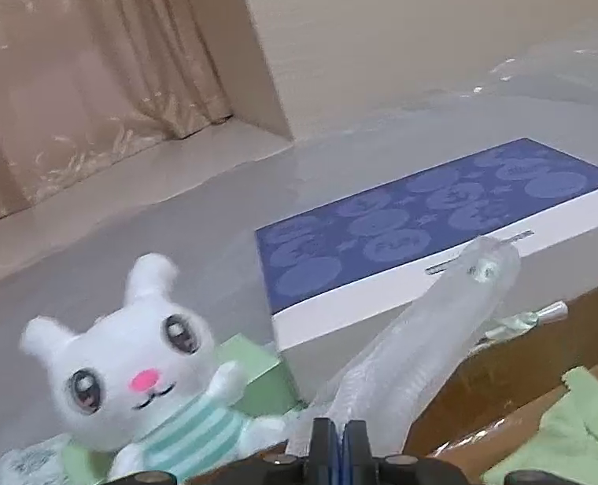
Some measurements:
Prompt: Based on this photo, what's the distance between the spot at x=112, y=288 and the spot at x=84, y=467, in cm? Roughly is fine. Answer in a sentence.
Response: A straight line from the spot at x=112, y=288 to the spot at x=84, y=467 would be 45 cm long.

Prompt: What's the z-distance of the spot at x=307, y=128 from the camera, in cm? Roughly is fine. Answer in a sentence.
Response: The picture puts the spot at x=307, y=128 at a depth of 128 cm.

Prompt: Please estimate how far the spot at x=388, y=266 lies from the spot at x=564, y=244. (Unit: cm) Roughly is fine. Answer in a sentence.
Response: Going straight from the spot at x=388, y=266 to the spot at x=564, y=244 covers 15 cm.

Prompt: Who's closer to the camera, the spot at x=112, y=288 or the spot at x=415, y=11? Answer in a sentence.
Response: Depth-wise, of the spot at x=112, y=288 and the spot at x=415, y=11, the nearer is the spot at x=112, y=288.

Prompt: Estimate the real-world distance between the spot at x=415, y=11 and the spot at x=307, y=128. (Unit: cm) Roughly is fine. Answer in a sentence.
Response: The spot at x=415, y=11 and the spot at x=307, y=128 sit about 38 cm from each other.

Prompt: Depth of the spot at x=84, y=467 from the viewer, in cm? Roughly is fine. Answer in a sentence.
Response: The camera sees the spot at x=84, y=467 at a depth of 40 cm.

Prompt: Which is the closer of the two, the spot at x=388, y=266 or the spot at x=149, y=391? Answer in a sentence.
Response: In the depth comparison of the spot at x=388, y=266 and the spot at x=149, y=391, the closer one is the spot at x=149, y=391.

